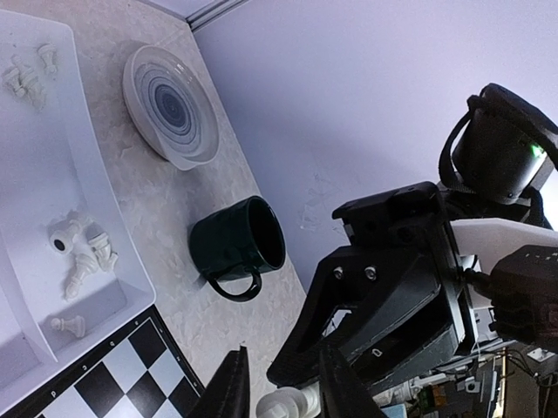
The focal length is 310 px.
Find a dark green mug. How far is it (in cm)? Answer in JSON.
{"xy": [237, 243], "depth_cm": 31.9}
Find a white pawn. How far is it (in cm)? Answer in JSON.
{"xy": [74, 326], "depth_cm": 17.3}
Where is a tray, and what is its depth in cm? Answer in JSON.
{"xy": [53, 174], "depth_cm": 20.1}
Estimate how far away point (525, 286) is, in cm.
8.2
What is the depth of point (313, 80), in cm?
60.4
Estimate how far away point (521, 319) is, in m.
0.086
